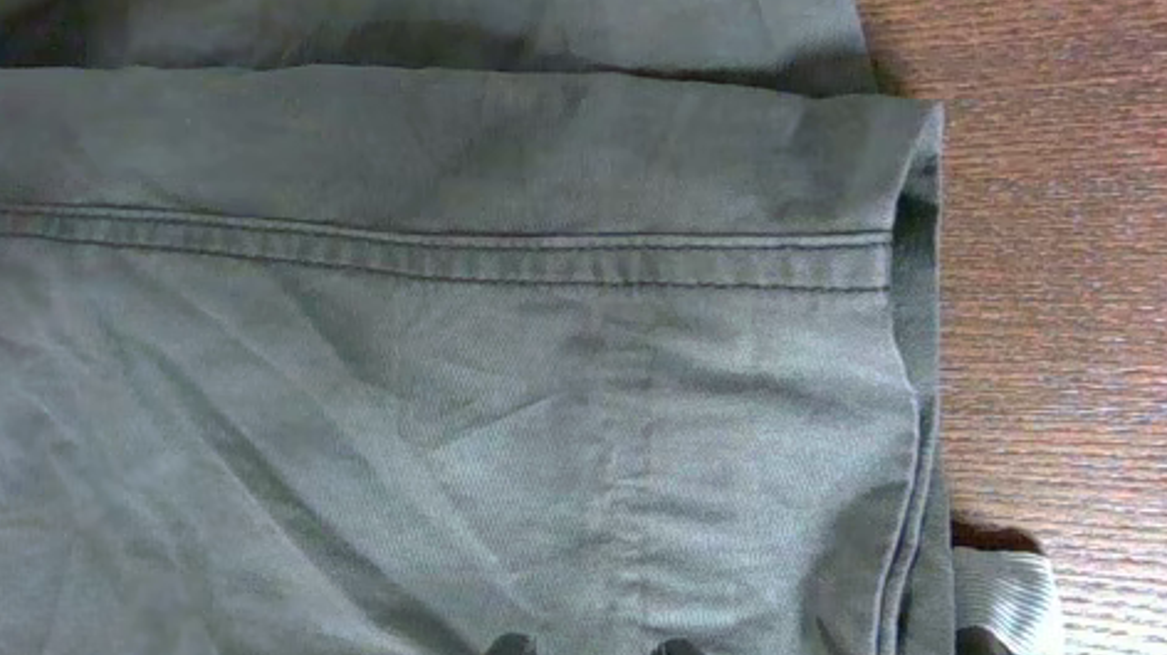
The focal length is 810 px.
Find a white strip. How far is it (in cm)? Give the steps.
Pixel: (1007, 596)
Endpoints: (958, 621), (1061, 616)
Apparent size = √((1061 − 958)² + (621 − 616)²) = 103 px
Physical size ≈ 2.0 cm
Depth = focal length × physical size ÷ apparent size = 810 × 2.0 ÷ 103 = 15.7 cm
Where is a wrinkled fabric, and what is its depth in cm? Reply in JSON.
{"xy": [377, 315], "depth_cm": 18.8}
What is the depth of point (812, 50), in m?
0.159
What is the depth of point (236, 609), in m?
0.222
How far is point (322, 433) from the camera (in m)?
0.200
